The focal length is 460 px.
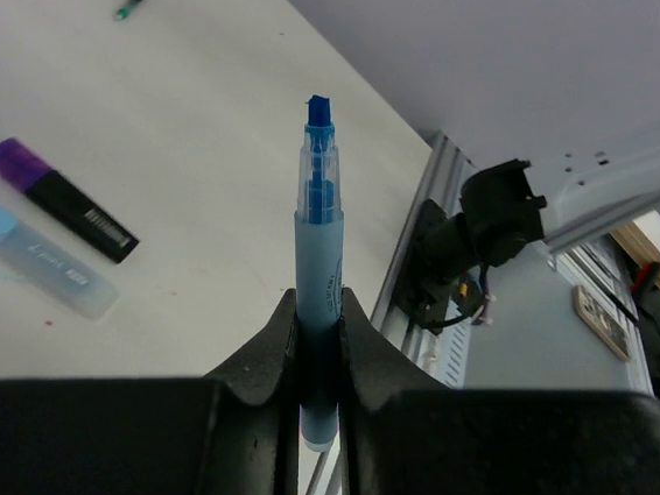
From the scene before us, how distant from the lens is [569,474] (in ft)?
0.101

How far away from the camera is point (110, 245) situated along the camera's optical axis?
0.306m

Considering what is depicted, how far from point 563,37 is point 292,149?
0.434 m

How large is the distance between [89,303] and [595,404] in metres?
0.302

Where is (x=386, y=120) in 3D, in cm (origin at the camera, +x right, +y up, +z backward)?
(8.3, 18.7, -67.2)

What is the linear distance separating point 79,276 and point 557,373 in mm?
614

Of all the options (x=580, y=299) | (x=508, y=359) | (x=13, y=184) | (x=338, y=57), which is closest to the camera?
(x=13, y=184)

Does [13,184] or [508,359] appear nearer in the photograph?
[13,184]

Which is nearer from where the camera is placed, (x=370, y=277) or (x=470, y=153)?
(x=370, y=277)

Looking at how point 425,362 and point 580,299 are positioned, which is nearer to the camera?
point 425,362

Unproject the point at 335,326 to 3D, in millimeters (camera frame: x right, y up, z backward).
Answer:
(1, -20, -117)

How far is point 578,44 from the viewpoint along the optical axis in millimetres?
632

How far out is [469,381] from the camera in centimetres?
50.4

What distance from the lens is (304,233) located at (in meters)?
0.105

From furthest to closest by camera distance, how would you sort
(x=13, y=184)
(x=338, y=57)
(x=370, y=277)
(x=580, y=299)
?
(x=580, y=299) > (x=338, y=57) > (x=370, y=277) > (x=13, y=184)

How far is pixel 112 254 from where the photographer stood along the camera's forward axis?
0.307 metres

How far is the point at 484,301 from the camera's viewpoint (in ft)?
1.938

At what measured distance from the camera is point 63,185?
299mm

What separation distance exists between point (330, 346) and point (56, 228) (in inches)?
10.22

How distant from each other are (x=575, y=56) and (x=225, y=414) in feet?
2.479

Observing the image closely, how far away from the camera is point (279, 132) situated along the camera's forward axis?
0.496 metres

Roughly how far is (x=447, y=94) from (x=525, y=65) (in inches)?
4.74

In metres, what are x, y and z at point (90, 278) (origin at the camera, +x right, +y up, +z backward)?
(-0.152, -0.020, -0.287)
